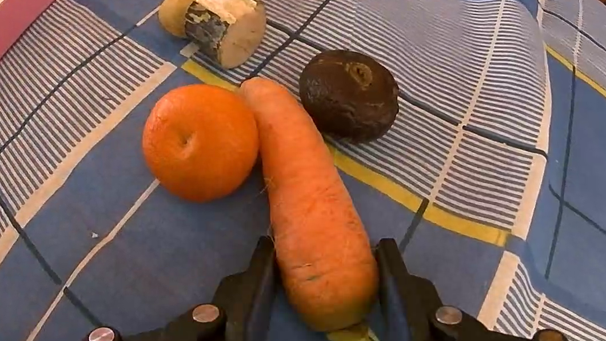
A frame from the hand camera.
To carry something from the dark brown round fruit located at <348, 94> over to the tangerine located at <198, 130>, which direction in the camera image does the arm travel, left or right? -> left
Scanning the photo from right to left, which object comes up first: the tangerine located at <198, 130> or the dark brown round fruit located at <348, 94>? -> the dark brown round fruit
